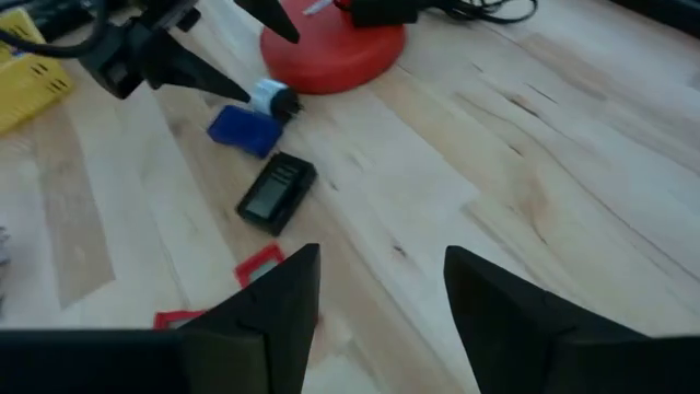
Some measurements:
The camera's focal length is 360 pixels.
What's the left-right separation from the fingertips to the blue block?
Seen from the wrist camera, the blue block is offset from the fingertips by 10.3 centimetres left.

Forward distance along the gripper's axis, fingertips to the blue block?
Projected onto the approach axis, the distance from the fingertips to the blue block comes to 21.5 centimetres.

